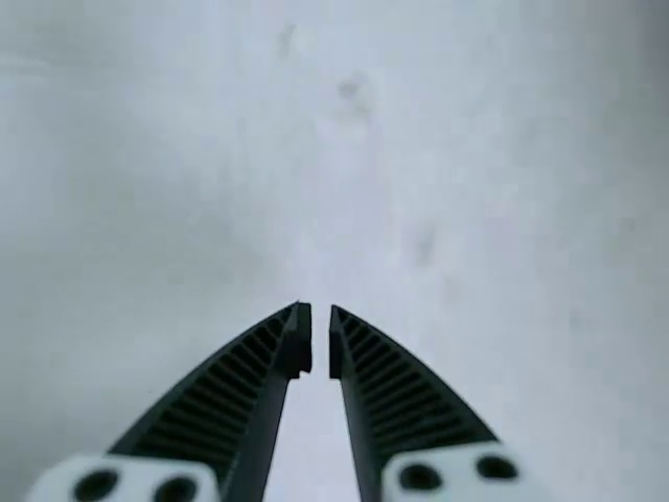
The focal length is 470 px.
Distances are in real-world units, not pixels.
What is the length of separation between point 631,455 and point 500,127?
0.12 metres

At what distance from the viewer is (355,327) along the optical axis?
0.396 ft

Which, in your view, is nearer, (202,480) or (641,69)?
(202,480)

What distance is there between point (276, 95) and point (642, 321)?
0.509 feet

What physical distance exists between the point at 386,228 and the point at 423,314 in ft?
0.11

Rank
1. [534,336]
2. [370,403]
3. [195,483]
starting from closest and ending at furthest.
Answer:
[195,483] → [370,403] → [534,336]

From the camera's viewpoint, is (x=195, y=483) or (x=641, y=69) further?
(x=641, y=69)

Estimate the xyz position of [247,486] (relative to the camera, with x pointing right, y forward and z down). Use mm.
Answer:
(-16, 85, 43)

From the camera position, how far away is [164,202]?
0.588ft

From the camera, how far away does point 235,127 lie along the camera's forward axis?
0.18 metres

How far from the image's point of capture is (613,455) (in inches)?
6.46

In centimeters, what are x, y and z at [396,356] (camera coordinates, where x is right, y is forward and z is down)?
(1.4, 10.8, 2.4)

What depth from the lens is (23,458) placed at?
6.98 inches

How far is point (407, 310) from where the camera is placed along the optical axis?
0.17 meters

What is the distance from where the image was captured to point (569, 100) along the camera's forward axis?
6.81 inches

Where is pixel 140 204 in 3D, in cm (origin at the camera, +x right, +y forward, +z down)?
(-7.4, 18.0, -1.7)

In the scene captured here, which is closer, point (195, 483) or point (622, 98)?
point (195, 483)

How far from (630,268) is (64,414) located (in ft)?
0.70

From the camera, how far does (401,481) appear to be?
2.91 inches

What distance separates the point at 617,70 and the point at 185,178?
0.17 meters

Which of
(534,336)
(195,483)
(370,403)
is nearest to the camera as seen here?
(195,483)

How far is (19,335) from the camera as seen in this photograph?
180 mm

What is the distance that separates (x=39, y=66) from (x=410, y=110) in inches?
5.75
